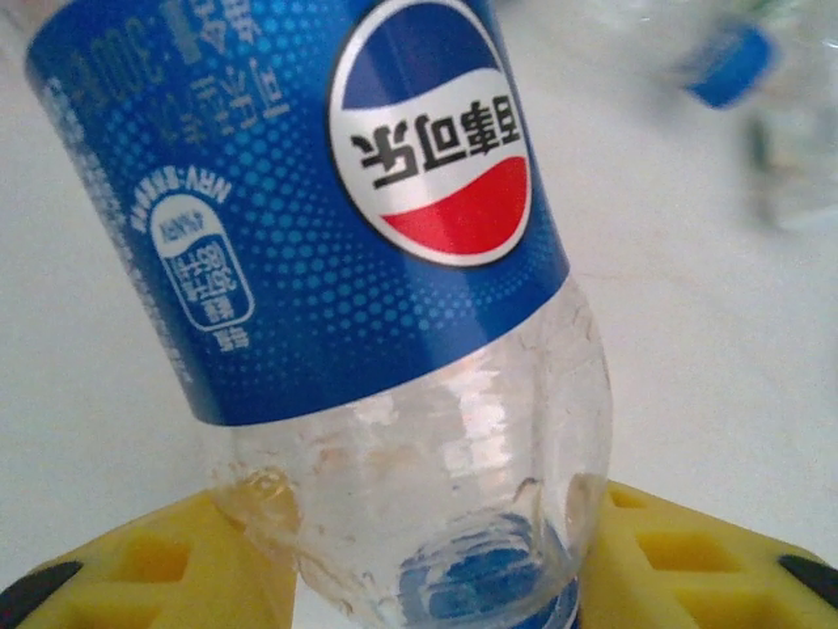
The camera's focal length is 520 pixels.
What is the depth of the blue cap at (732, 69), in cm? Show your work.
Actual size ≈ 2.4 cm
Edge pixels: (707, 43), (750, 87)
Size in pixels = √((750 − 707)² + (87 − 43)²) = 62 px
Depth = focal length × actual size ÷ size in pixels = 520 × 2.4 ÷ 62 = 20.1 cm
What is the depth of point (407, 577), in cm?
6.7
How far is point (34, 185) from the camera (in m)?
0.155
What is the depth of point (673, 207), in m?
0.229
